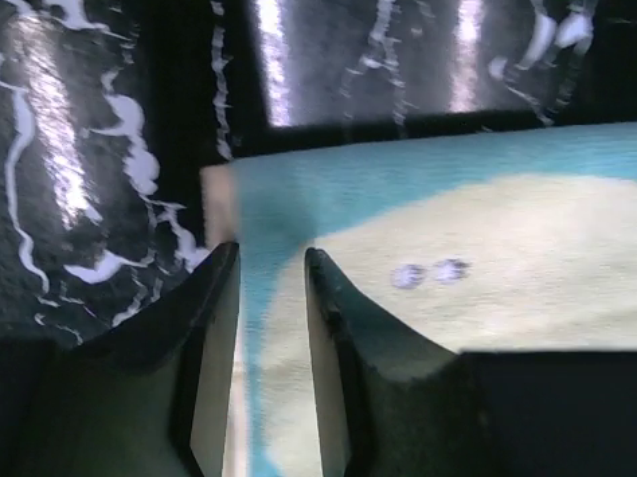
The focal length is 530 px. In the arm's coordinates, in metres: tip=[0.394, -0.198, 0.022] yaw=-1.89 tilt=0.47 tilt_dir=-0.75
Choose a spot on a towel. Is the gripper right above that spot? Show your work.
Towel: at (553, 237)
Going straight down, the gripper lands at: (267, 249)
Error right in the image ≈ 0.092 m
Error up in the image ≈ -0.002 m
Image right, in the arm's axes = (cos(yaw), sin(yaw)) = (cos(-1.89), sin(-1.89)) = (-0.314, -0.949)
Image up, in the arm's axes = (-sin(yaw), cos(yaw)) = (0.949, -0.314)
Move = error right × image right + error up × image up = 0.092 × (-0.314, -0.949) + (-0.002) × (0.949, -0.314) = (-0.031, -0.087) m
New position = tip + move = (0.394, -0.198) + (-0.031, -0.087) = (0.363, -0.285) m
Distance to move = √((-0.031)² + (-0.087)²) = 0.092 m
Lined up (within 0.02 m)? 0.092 ≥ 0.02, so no
